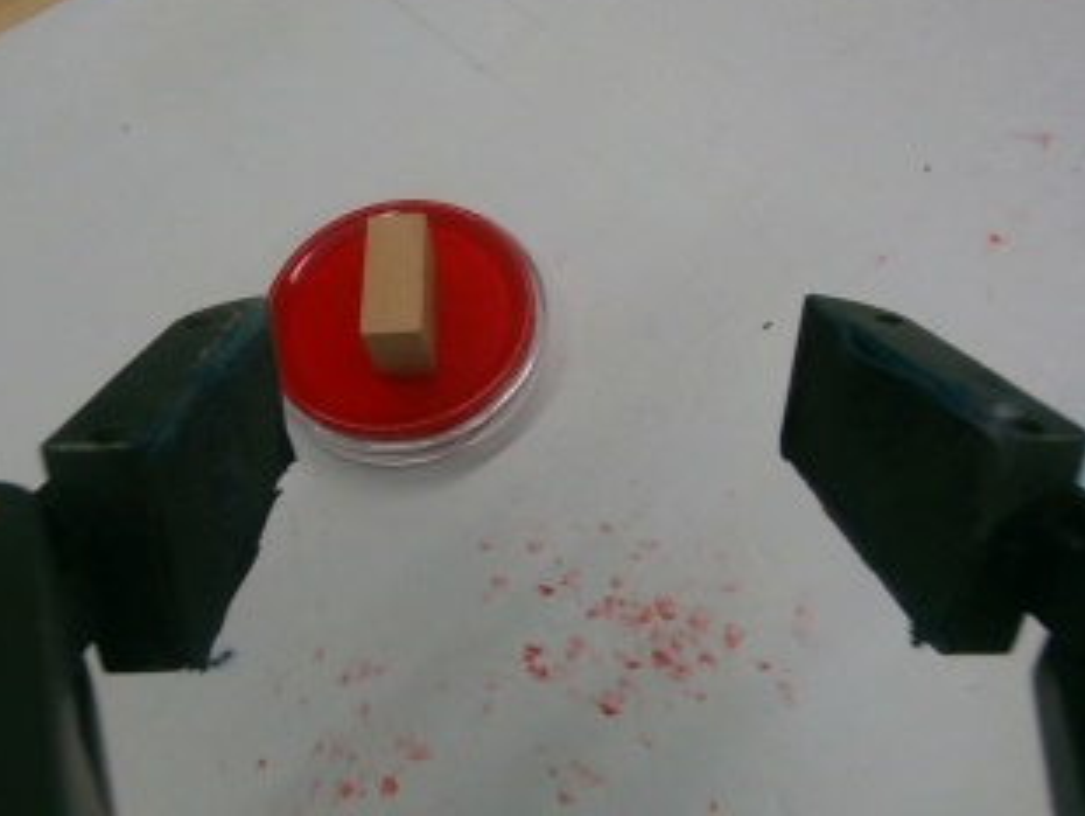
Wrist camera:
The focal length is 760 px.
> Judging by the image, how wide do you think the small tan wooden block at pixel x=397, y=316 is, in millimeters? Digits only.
16
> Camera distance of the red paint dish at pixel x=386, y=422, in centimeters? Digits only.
19
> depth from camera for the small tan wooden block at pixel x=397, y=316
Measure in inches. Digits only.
7
